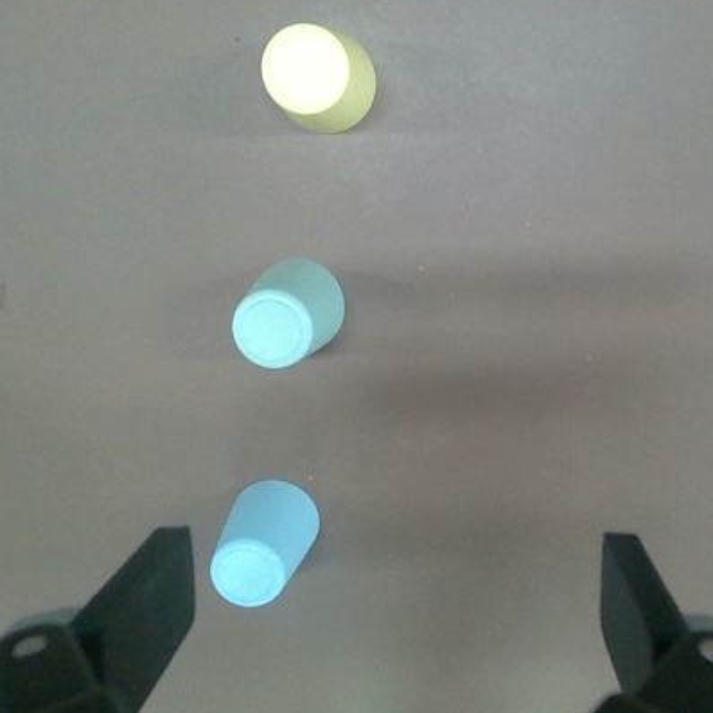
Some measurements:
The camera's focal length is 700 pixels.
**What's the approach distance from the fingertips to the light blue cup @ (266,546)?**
12.4 in

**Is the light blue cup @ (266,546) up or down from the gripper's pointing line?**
down

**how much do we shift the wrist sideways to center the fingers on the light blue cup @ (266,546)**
4.6 in left

